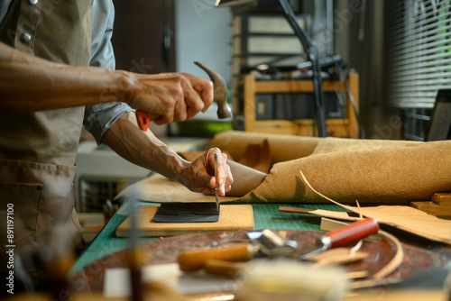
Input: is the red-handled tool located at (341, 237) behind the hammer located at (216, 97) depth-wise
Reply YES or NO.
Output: NO
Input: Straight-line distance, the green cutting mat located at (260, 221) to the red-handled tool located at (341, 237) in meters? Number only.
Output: 0.29
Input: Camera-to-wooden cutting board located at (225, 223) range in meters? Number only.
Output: 1.17
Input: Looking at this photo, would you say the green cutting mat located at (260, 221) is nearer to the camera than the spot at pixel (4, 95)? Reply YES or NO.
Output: NO
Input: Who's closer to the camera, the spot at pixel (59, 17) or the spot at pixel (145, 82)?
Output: spot at pixel (145, 82)
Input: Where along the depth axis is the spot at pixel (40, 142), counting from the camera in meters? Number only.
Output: 1.26
